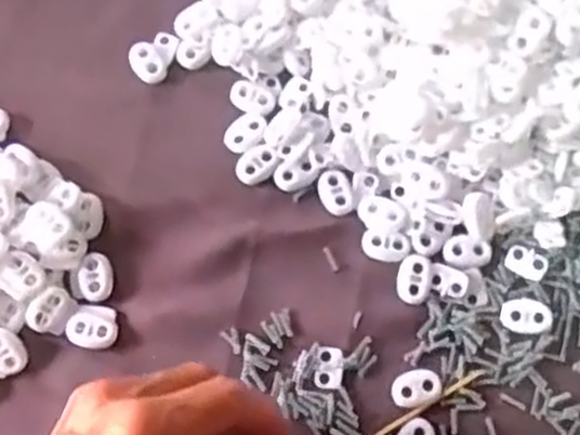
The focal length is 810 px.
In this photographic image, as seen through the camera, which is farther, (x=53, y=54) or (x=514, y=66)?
(x=53, y=54)

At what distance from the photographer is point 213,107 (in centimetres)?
39.9

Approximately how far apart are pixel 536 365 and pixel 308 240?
0.118 m

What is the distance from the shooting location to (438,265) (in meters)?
0.379

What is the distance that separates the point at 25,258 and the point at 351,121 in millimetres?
165

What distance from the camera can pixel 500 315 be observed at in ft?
1.236

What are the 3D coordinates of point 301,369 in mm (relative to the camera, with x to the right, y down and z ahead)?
(5, 69, 369)

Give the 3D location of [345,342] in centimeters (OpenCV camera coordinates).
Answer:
(2.6, 5.7, 37.2)

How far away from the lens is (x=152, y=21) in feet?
1.349

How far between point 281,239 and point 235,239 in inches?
0.87

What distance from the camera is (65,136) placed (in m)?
0.395

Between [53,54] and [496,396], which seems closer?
[496,396]

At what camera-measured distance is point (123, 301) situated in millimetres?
375

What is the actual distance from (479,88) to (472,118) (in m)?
0.014

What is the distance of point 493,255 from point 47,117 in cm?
22.7

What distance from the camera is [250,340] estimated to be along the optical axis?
0.371m

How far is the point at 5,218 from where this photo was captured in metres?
0.367

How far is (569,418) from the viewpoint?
1.202ft

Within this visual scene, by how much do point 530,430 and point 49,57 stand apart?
11.50 inches

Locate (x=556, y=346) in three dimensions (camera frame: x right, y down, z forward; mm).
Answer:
(123, 59, 374)
